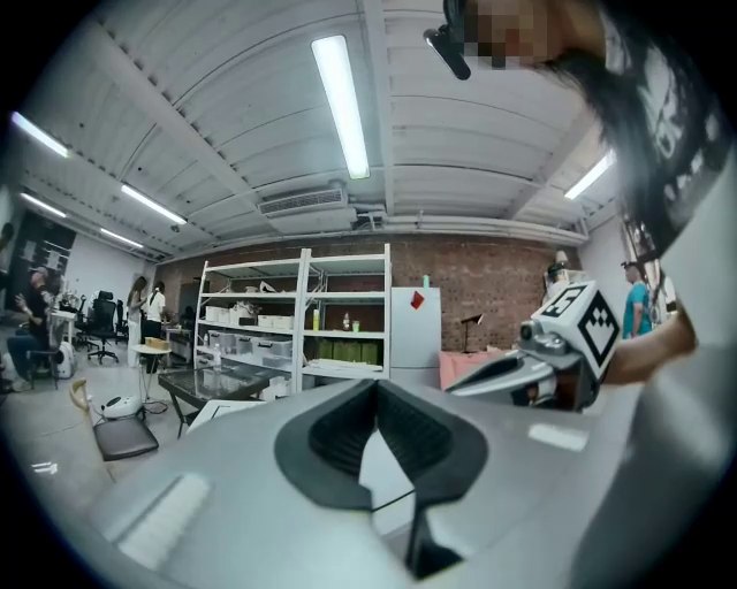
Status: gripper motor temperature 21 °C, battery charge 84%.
Input: Say how much deeper point (481, 272) sits than point (461, 357). Answer in meters. Just the number.
Output: 0.87
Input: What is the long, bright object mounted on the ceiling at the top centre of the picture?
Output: A fluorescent-style ceiling light
Input: Please report the distance between the lens and the brick wall at (495, 270). Answer in meters. Just the number.
Output: 2.38
Input: Find the distance between point (439, 198) and the camera. Answer in meters. Just the number.
Output: 2.27
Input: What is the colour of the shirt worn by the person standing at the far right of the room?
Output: The shirt is blue.
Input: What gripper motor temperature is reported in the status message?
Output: The reported gripper motor temperature is 21 °C.
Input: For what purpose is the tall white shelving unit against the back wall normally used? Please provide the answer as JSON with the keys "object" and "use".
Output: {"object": "shelving unit", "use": "storing and organising items"}
